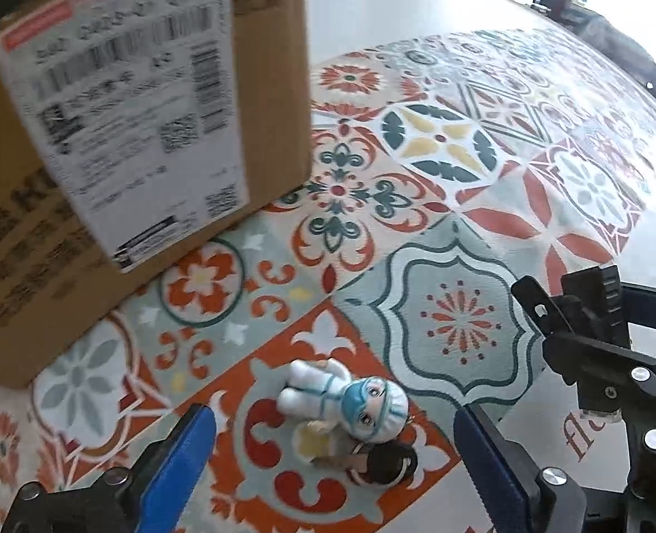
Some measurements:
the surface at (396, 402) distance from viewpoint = 12cm
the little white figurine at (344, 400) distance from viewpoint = 12cm
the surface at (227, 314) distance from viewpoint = 16cm
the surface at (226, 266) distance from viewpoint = 18cm
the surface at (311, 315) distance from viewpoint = 16cm
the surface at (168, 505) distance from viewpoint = 6cm
